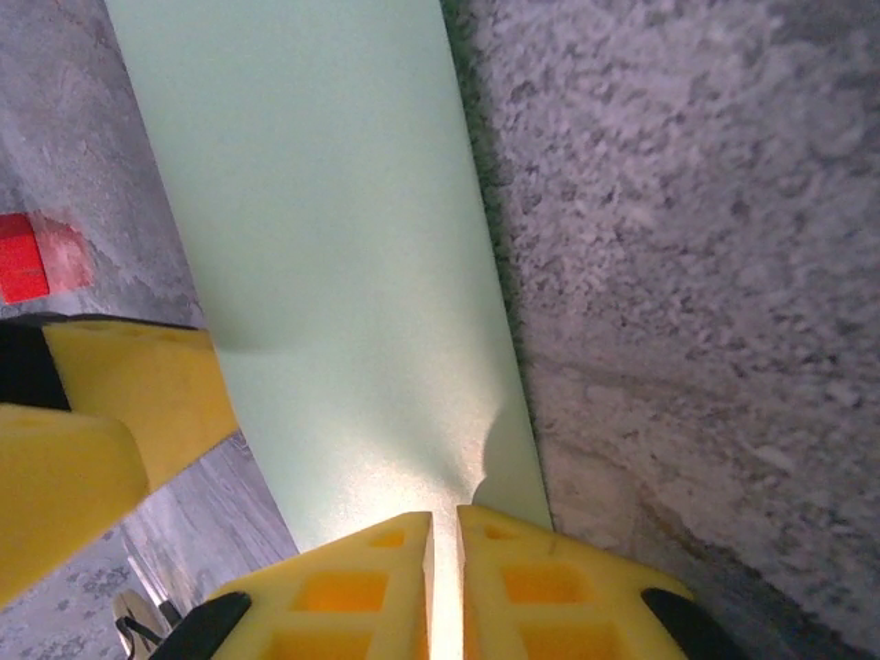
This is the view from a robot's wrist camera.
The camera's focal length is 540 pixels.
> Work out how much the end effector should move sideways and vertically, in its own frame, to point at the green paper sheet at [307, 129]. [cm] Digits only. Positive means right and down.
-2.4, -6.4
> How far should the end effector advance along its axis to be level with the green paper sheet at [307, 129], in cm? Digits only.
2.7
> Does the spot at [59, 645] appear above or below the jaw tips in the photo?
below
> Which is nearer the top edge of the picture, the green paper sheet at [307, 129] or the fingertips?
the green paper sheet at [307, 129]
